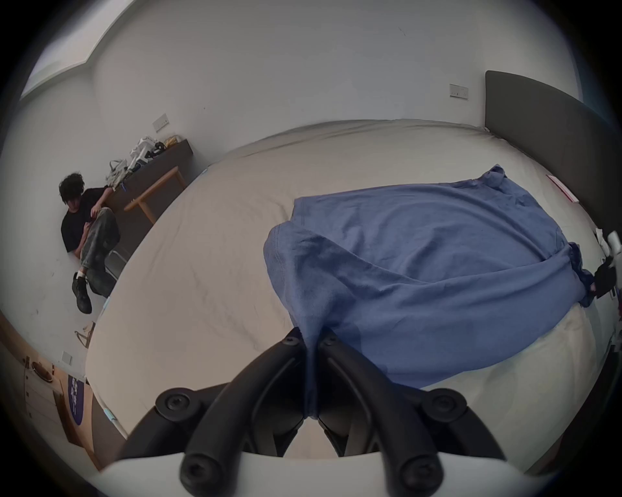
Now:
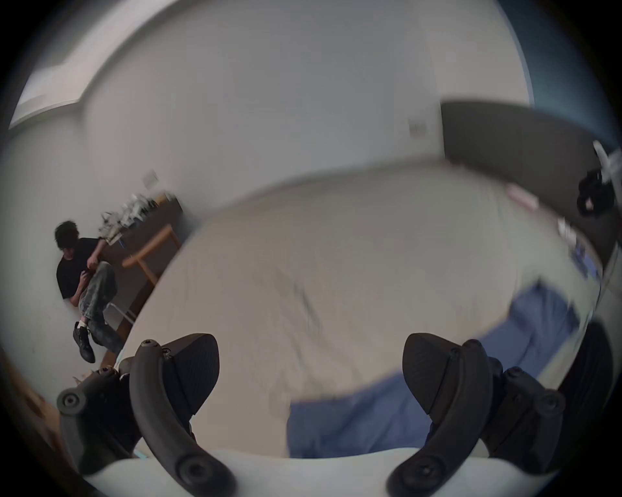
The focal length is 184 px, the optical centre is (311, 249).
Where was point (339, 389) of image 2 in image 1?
hidden
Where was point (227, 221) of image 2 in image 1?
[237, 161]
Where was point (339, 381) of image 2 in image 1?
hidden
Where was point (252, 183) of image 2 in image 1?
[270, 124]
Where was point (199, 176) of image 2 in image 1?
[212, 117]
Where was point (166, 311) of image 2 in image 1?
[152, 252]
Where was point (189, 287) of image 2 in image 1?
[180, 225]
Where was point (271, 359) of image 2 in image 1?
[249, 320]
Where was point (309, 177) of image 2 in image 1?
[334, 122]
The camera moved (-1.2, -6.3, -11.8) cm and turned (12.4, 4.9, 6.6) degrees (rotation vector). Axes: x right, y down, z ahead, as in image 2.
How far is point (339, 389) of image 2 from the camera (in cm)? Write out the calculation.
Same point in image 1: hidden, so can't triangulate
Depth ≈ 25.5 cm
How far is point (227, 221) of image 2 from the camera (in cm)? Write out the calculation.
Same point in image 1: (237, 161)
Lens distortion: too large to triangulate
Depth ≈ 101.9 cm
